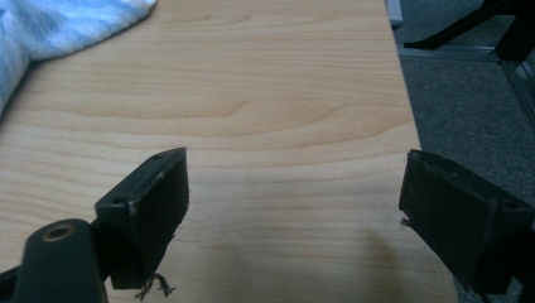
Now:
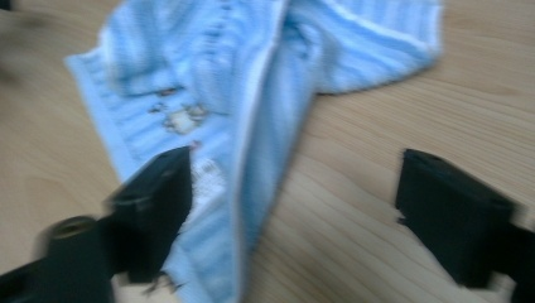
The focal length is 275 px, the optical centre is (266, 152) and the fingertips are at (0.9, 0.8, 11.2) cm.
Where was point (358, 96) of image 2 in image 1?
[85, 52]
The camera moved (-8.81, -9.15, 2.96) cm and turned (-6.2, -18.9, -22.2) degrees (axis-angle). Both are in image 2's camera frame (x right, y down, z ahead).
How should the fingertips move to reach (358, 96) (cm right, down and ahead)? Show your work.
In image 1: (85, 52)
Lens distortion: small
With the camera's turn undone = (85, 52) rotated by (6.2, 18.9, 22.2) degrees = (238, -9)
Parallax in x = 238 - 358 = -120 px
Pixels from centre = 238 - 266 = -28 px
Depth = (focal length · move right - pixels from centre · move ahead) / parallax = (275 · (-8.81) - (-28) · 2.96) / (-120) = (-2422.75 - (-82.88)) / (-120) = -2339.87 / (-120) = 19.5 cm
Right of the camera = (x - centre x) · depth / focal length = (358 - 266) · 19.5 / 275 = 6.5 cm
Down from the camera = (y - centre y) · depth / focal length = (96 - 152) · 19.5 / 275 = -4.0 cm
Offset = (right, down, depth) - fingertips = (6.5, -4.0, 19.5) - (0.9, 0.8, 11.2) = (5.6, -4.8, 8.3) cm
Between the fingers? no
